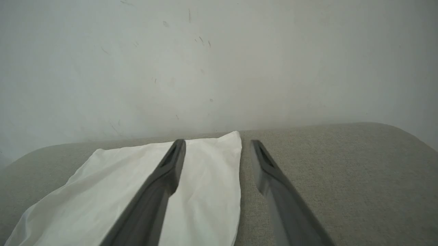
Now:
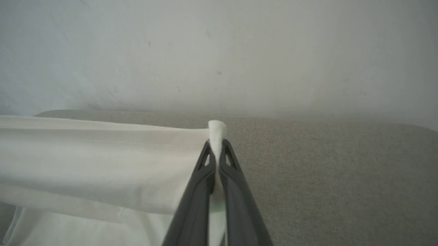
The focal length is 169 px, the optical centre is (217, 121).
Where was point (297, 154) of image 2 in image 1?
[280, 148]
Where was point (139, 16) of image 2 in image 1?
[149, 59]
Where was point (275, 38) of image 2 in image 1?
[251, 69]
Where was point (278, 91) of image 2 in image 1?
[259, 111]
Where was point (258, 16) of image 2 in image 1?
[237, 55]
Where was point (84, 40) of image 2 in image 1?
[99, 79]
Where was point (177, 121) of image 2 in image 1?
[177, 139]
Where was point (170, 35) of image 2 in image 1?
[172, 72]
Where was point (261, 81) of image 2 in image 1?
[245, 103]
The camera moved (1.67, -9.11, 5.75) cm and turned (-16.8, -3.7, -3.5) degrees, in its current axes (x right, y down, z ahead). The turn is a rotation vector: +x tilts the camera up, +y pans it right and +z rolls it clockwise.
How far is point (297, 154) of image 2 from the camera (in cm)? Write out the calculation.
Same point in image 1: (280, 148)
Lens distortion: small
With the camera's turn undone = (280, 148) rotated by (16.8, 3.7, 3.5) degrees = (292, 102)
Disparity in y = 102 − 154 = -52 px
Pixels from centre = 102 − 121 = -19 px
Depth = (focal length × move down − pixels from centre × move ahead) ÷ disparity = (169 × (-9.11) − (-19) × 5.75) ÷ (-52) = (-1539.59 − (-109.25)) ÷ (-52) = -1430.34 ÷ (-52) = 27.5 cm
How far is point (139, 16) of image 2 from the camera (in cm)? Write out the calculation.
Same point in image 1: (149, 59)
Lens distortion: small
With the camera's turn undone = (149, 59) rotated by (16.8, 3.7, 3.5) degrees = (157, -8)
Disparity in y = -8 − 16 = -24 px
Pixels from centre = -8 − 121 = -129 px
Depth = (focal length × move down − pixels from centre × move ahead) ÷ disparity = (169 × (-9.11) − (-129) × 5.75) ÷ (-24) = (-1539.59 − (-741.75)) ÷ (-24) = -797.84 ÷ (-24) = 33.2 cm
